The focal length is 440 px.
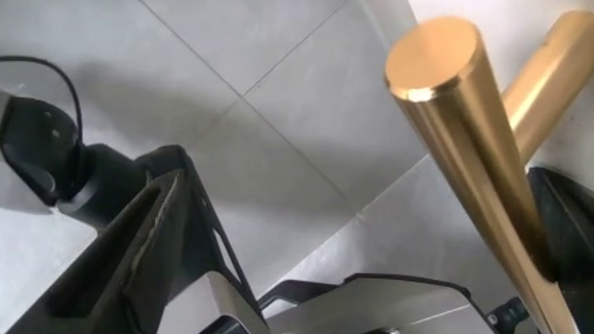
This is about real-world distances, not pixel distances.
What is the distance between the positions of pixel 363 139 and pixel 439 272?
278 millimetres

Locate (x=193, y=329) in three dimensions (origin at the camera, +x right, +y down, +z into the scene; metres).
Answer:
(-0.086, 0.136, 0.369)

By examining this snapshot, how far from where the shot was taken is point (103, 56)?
0.588 m

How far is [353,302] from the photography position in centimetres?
57.5

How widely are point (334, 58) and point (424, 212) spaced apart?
1.155 feet

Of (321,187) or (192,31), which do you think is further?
(321,187)

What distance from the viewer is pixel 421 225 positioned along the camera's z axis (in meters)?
0.836

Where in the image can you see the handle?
(489, 185)

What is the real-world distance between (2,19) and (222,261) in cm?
38.0

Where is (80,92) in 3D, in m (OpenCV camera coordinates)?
(-0.284, -0.097, 0.609)

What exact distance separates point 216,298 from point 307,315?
0.830ft

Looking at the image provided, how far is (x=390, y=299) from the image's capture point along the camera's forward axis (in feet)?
1.784

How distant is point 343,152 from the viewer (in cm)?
81.3

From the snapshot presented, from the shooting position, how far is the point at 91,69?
0.595 meters

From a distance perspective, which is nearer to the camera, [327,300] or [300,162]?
[327,300]

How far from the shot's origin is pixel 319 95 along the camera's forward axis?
72.1 cm

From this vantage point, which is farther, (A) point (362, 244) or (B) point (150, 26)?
(A) point (362, 244)

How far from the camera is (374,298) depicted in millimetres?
560
